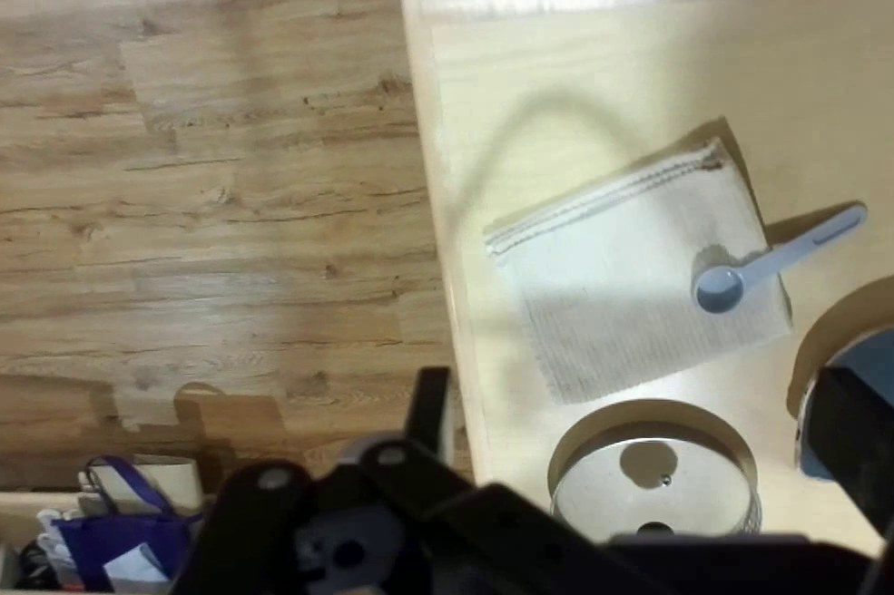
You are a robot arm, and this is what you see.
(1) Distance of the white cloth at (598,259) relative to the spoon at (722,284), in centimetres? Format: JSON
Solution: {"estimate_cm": 10.4}
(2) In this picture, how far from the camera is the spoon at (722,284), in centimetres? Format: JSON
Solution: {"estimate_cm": 54.8}
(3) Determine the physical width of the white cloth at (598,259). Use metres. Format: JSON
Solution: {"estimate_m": 0.212}
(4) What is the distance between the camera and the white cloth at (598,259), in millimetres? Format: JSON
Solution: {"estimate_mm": 558}
